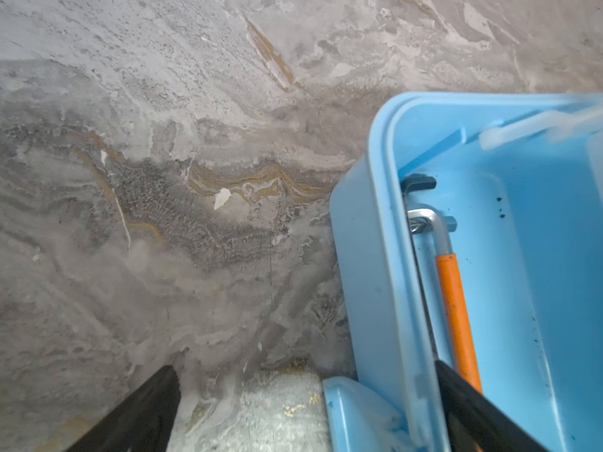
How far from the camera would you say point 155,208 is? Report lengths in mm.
136 mm.
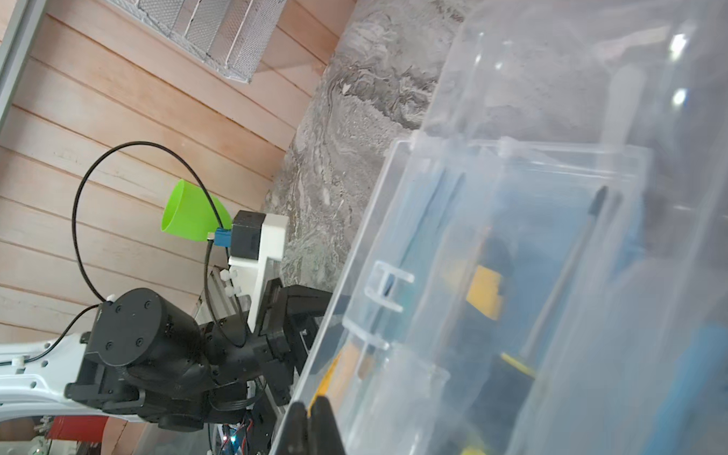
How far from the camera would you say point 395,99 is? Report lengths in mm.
487 mm.
